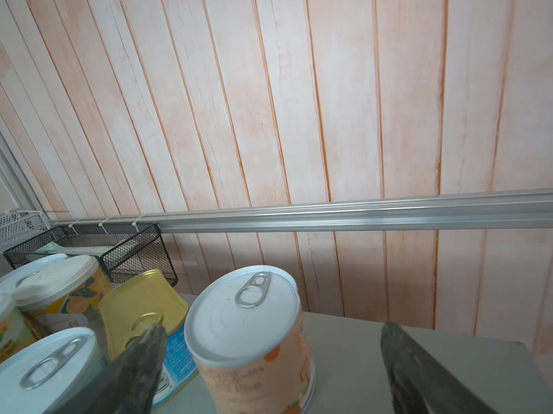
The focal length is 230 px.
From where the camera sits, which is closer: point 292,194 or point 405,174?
point 405,174

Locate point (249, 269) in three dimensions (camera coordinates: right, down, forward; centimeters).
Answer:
(-2.2, 4.6, 18.4)

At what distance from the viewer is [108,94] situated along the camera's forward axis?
421 mm

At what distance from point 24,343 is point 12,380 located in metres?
0.052

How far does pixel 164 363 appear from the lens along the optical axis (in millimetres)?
163

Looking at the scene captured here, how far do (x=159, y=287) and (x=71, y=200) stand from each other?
1.807ft

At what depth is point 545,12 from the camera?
219 mm

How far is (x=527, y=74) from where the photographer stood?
0.238m

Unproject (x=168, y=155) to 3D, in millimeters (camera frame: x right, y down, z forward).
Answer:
(-206, -92, 433)

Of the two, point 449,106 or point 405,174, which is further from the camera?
point 405,174

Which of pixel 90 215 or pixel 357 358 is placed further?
pixel 90 215

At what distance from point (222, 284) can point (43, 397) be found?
0.106 meters

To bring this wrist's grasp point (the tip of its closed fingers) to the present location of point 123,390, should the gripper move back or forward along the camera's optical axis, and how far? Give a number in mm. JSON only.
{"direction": "back", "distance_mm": 29}

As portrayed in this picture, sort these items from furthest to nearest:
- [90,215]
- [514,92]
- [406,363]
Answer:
[90,215]
[514,92]
[406,363]

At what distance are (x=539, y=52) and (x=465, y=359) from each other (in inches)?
10.99

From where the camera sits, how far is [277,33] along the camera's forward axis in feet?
0.985

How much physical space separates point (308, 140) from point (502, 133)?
219 mm

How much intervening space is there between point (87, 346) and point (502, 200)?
397mm

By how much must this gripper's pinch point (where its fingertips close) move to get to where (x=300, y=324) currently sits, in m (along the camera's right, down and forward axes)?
(0.017, 0.016, 0.042)

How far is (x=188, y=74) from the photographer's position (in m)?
0.361

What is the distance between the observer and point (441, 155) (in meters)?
0.290

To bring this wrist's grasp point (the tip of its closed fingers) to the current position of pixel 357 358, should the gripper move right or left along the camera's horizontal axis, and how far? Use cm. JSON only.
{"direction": "right", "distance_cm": 6.2}

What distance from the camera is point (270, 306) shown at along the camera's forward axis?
5.74 inches

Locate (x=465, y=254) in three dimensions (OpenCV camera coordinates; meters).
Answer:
(0.258, 0.060, 0.324)

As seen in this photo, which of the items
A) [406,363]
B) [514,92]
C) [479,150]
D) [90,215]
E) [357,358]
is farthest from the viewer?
[90,215]

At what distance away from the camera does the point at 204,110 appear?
376mm

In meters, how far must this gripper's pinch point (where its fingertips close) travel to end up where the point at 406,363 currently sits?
0.050
